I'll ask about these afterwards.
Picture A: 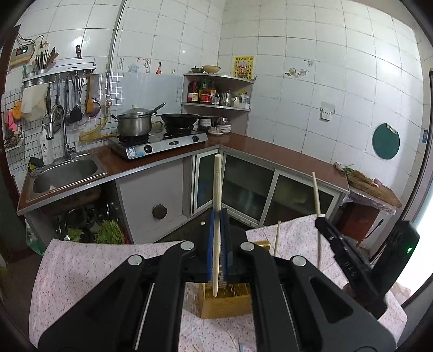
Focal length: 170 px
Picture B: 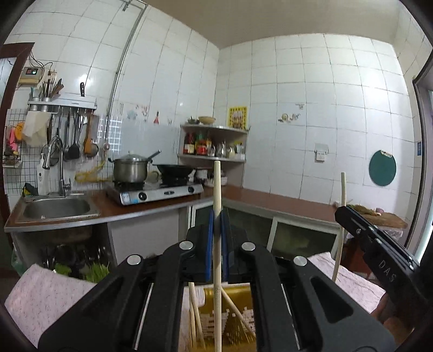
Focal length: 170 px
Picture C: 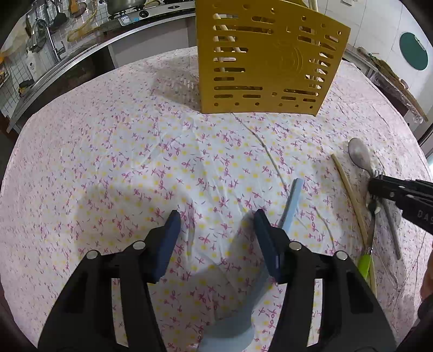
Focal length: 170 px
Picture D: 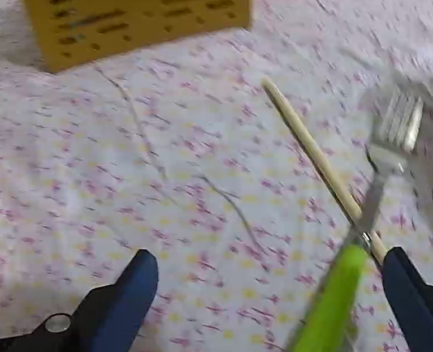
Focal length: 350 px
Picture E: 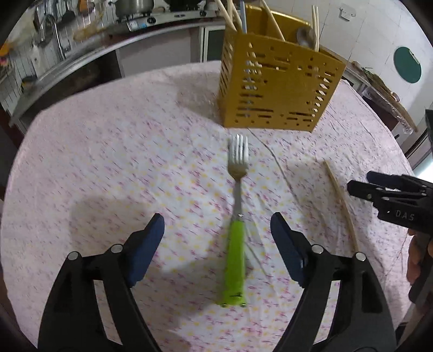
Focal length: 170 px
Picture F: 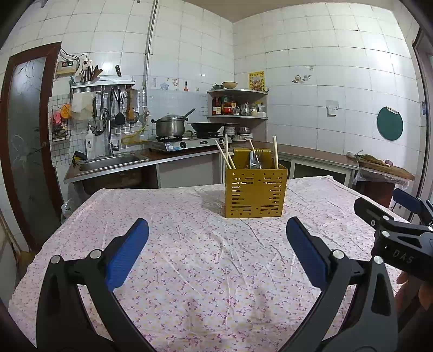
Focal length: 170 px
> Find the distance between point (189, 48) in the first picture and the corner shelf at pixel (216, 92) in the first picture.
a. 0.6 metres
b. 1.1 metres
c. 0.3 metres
a. 0.6 metres
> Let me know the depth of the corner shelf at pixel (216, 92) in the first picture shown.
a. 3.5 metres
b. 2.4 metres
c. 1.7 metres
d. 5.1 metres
c. 1.7 metres
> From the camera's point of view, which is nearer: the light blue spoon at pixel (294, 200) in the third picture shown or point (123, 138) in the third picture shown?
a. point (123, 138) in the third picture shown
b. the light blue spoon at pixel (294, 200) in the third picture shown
b. the light blue spoon at pixel (294, 200) in the third picture shown
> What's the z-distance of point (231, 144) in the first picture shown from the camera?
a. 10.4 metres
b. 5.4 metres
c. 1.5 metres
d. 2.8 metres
c. 1.5 metres
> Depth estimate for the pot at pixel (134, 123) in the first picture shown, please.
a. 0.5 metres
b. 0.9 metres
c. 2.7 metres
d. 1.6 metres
b. 0.9 metres
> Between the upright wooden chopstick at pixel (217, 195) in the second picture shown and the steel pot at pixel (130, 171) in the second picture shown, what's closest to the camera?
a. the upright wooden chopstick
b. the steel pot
a. the upright wooden chopstick
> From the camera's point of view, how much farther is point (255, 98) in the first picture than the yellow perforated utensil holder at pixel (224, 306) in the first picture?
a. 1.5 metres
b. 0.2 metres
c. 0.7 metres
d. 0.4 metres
a. 1.5 metres
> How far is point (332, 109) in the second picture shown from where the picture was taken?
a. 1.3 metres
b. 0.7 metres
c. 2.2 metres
a. 1.3 metres
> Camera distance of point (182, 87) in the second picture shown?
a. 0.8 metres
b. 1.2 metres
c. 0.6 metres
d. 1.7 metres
d. 1.7 metres
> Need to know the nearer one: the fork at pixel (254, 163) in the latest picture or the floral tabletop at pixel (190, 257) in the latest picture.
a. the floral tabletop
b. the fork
a. the floral tabletop
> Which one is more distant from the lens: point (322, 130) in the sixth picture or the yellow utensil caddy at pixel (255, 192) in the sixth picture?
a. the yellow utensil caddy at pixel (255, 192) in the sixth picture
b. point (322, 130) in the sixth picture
b. point (322, 130) in the sixth picture
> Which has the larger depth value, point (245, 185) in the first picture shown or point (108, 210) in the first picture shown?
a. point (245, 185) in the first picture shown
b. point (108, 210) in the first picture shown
a. point (245, 185) in the first picture shown
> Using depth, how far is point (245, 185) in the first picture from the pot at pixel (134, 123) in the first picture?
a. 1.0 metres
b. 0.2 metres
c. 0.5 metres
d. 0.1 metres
a. 1.0 metres
